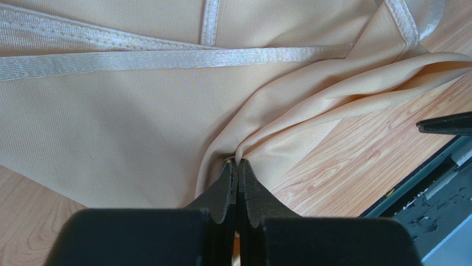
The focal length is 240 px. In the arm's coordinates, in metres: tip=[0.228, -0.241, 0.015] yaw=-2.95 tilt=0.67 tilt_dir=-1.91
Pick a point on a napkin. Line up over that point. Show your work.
Napkin: at (138, 111)
Going straight down, the gripper lands at: (232, 159)
Gap right in the image ≈ -0.054 m
Gap up in the image ≈ 0.036 m
Image right, in the arm's axes = (cos(yaw), sin(yaw)) = (cos(-2.95), sin(-2.95)) = (-0.982, -0.190)
Image up, in the arm's axes = (-sin(yaw), cos(yaw)) = (0.190, -0.982)
Move = gap right × image right + gap up × image up = -0.054 × (-0.982, -0.190) + 0.036 × (0.190, -0.982) = (0.060, -0.025) m
Target = tip + move = (0.228, -0.241) + (0.060, -0.025) = (0.288, -0.266) m
Length of the move = √(0.060² + (-0.025)²) = 0.065 m
Lined up before moving (within 0.02 m)? 0.065 ≥ 0.02, so no
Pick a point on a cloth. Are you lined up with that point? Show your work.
Cloth: at (240, 147)
Going straight down, the gripper lands at: (232, 159)
Gap right in the image ≈ 0.000 m
Gap up in the image ≈ 0.012 m
Image right, in the arm's axes = (cos(yaw), sin(yaw)) = (cos(-2.95), sin(-2.95)) = (-0.982, -0.190)
Image up, in the arm's axes = (-sin(yaw), cos(yaw)) = (0.190, -0.982)
Move = gap right × image right + gap up × image up = 0.000 × (-0.982, -0.190) + 0.012 × (0.190, -0.982) = (0.002, -0.012) m
Target = tip + move = (0.228, -0.241) + (0.002, -0.012) = (0.230, -0.253) m
Length of the move = √(0.002² + (-0.012)²) = 0.012 m
Lined up (within 0.02 m)? 0.012 < 0.02, so yes
